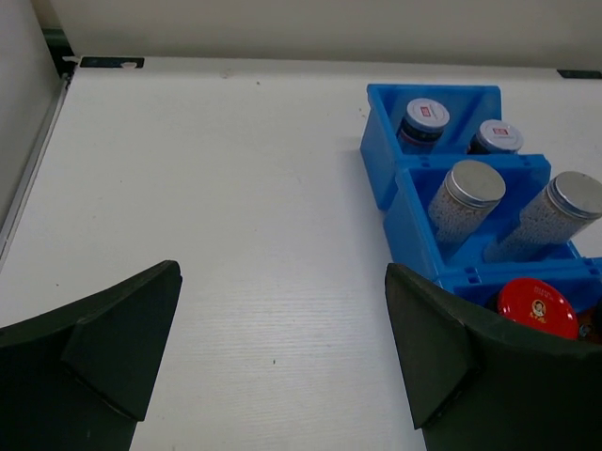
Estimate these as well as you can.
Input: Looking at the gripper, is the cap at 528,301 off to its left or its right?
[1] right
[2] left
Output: 1
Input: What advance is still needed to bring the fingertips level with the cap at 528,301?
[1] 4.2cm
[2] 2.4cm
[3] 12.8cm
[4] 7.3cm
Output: 4
